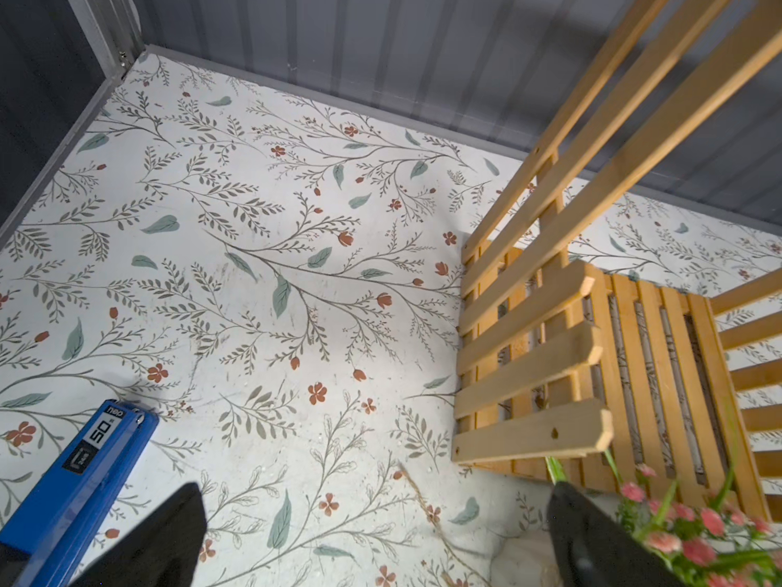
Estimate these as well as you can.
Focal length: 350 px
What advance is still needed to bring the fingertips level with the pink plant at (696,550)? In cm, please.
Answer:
About 2.8 centimetres.
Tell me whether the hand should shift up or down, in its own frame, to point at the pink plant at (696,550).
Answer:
The gripper should go down.
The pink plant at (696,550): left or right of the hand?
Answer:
My answer: right.
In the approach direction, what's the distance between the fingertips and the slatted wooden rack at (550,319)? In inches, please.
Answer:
Still 4.7 inches.
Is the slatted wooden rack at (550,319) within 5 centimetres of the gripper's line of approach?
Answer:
no
